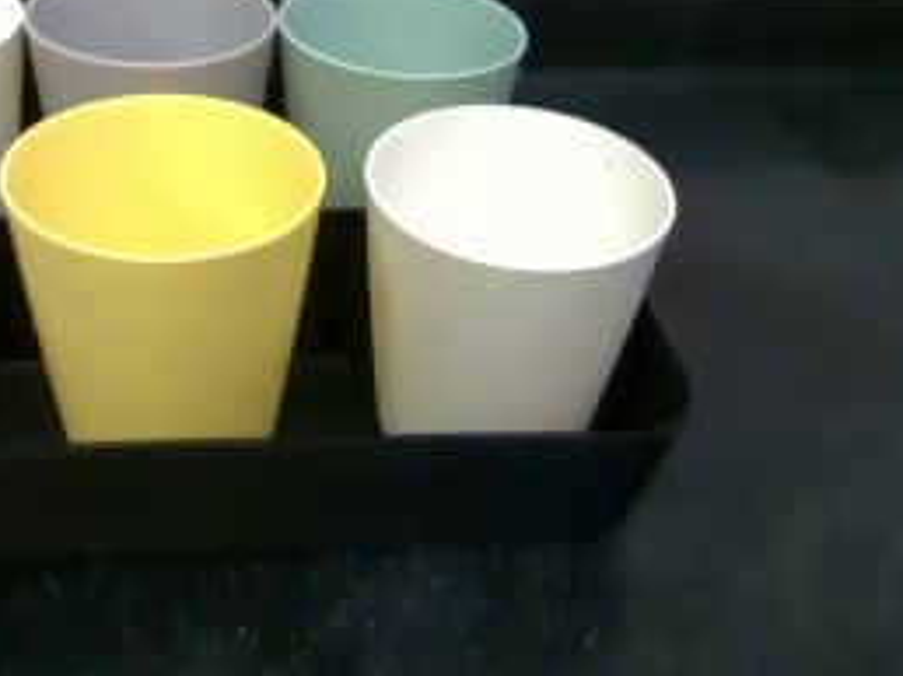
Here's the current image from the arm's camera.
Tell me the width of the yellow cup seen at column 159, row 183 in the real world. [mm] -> about 63 millimeters
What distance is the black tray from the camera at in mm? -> about 259 millimeters
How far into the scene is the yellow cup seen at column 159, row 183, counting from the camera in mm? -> about 303 millimeters
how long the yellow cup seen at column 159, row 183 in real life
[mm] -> about 89 millimeters
